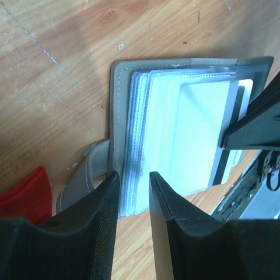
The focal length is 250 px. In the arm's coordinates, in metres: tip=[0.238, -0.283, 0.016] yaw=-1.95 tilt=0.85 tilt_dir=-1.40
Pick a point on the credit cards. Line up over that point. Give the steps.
Credit cards: pixel (196, 131)
Where the gripper would land: (130, 172)
Gap right in the picture ≈ 0.049 m
Gap up in the picture ≈ 0.016 m
Picture right, in the arm's axes = (cos(yaw), sin(yaw)) = (cos(-1.95), sin(-1.95)) = (-0.370, -0.929)
Picture up, in the arm's axes = (-sin(yaw), cos(yaw)) = (0.929, -0.370)
Move = gap right * picture right + gap up * picture up = 0.049 * (-0.370, -0.929) + 0.016 * (0.929, -0.370) = (-0.003, -0.051) m
Target = tip + move = (0.238, -0.283) + (-0.003, -0.051) = (0.235, -0.334) m
Distance to move = sqrt((-0.003)^2 + (-0.051)^2) = 0.051 m
Lined up before moving (within 0.02 m)? 0.051 >= 0.02, so no
